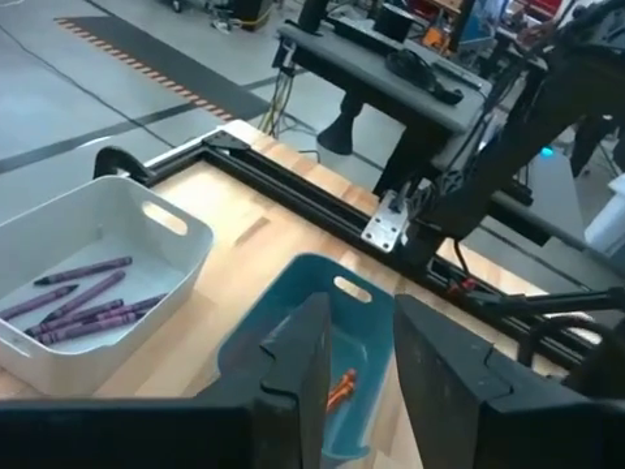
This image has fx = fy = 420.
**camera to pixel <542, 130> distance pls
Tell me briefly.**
Close to 0.43 m.

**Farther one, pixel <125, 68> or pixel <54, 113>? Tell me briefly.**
The farther one is pixel <125, 68>.

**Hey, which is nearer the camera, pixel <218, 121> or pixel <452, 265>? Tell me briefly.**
The nearer one is pixel <452, 265>.

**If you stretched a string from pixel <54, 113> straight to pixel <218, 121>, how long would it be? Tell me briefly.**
0.87 m

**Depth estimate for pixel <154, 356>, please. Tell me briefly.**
Somewhere near 0.40 m.

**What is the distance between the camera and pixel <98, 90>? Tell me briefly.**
2.38 m.

